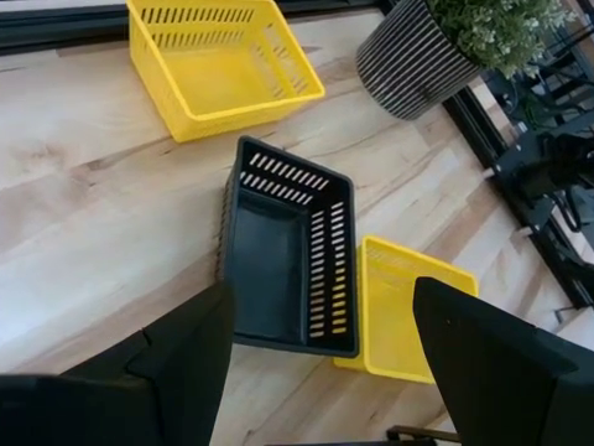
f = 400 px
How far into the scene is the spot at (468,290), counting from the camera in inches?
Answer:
I'd estimate 16.7 in.
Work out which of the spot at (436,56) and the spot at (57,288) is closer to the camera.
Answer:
The spot at (57,288) is nearer the lens.
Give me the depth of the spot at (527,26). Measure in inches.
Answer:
Approximately 16.0 in.
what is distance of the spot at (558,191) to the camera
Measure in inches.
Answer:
It's roughly 23.3 in from the lens.
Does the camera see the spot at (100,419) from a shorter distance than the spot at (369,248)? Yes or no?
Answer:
yes
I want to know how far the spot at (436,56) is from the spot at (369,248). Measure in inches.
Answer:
roughly 10.0 in
